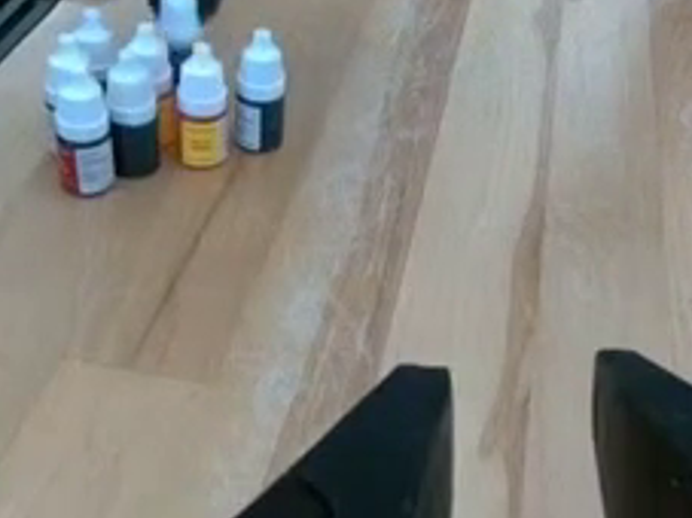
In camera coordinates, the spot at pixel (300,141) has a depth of 40 cm.
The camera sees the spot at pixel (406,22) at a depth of 48 cm.
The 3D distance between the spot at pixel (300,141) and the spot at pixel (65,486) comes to 17 cm.
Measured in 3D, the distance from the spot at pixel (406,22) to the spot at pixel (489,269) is 17 cm.
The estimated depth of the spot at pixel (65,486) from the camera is 27 cm.
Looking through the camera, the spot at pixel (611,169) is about 40 cm away.
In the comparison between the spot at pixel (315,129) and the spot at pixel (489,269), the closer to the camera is the spot at pixel (489,269).
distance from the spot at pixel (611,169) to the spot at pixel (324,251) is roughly 13 cm
